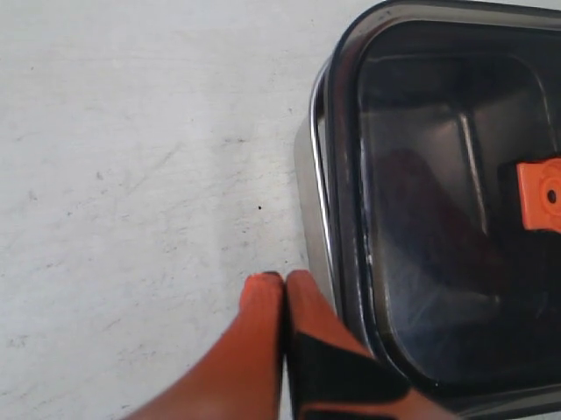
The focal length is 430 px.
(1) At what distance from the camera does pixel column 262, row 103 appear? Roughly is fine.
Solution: Approx. 0.22 m
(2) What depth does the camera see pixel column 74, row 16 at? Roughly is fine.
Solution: Approx. 0.21 m
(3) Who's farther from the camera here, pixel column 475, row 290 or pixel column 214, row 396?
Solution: Pixel column 475, row 290
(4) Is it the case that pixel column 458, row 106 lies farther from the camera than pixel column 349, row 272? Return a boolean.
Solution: True
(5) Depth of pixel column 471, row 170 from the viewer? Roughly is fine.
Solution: Approx. 0.25 m
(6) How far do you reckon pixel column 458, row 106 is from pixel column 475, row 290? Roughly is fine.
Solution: Approx. 0.10 m
